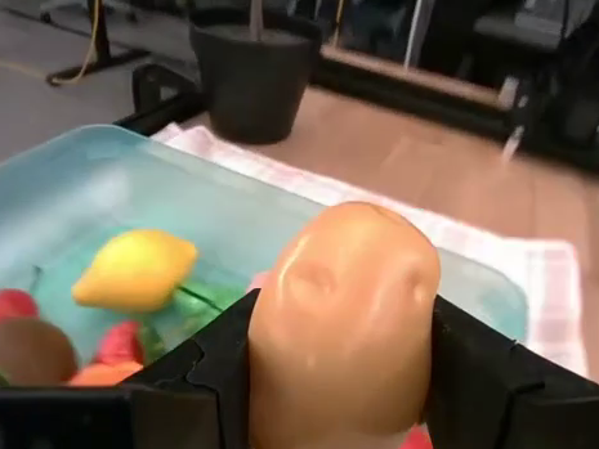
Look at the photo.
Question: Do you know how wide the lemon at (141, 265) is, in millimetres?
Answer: The lemon at (141, 265): about 42 millimetres.

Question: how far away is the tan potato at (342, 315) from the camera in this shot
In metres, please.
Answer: The camera is 0.078 metres from the tan potato at (342, 315).

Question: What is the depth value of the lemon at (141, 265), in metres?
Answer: I'd estimate 0.207 metres.

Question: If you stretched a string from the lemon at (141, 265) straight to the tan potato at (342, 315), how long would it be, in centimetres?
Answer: The distance is about 15.6 centimetres.

